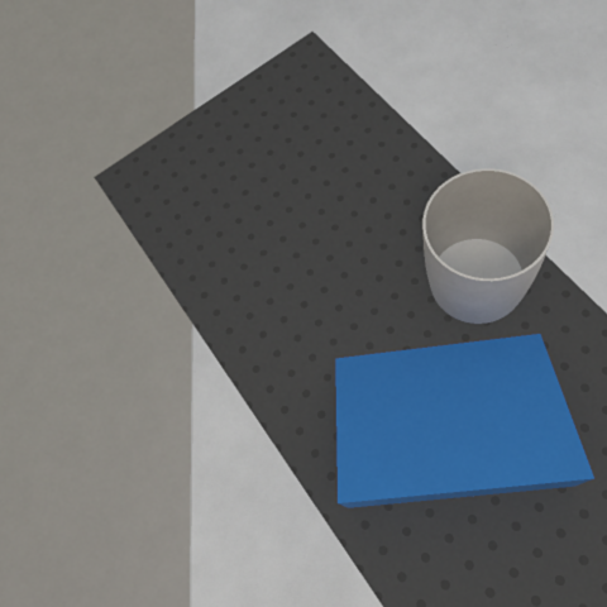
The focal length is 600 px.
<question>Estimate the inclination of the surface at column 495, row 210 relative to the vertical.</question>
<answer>3°</answer>
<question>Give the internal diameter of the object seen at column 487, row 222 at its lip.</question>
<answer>7.5 cm</answer>
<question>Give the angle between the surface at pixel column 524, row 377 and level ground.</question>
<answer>25°</answer>
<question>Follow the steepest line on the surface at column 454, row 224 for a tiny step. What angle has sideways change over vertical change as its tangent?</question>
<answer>4°</answer>
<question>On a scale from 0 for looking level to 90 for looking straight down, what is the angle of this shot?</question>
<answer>65°</answer>
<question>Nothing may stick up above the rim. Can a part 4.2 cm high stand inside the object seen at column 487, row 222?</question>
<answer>Yes</answer>
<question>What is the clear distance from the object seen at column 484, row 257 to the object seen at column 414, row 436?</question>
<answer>1.3 cm</answer>
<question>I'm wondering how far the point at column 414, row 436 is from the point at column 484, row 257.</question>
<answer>15.1 cm</answer>
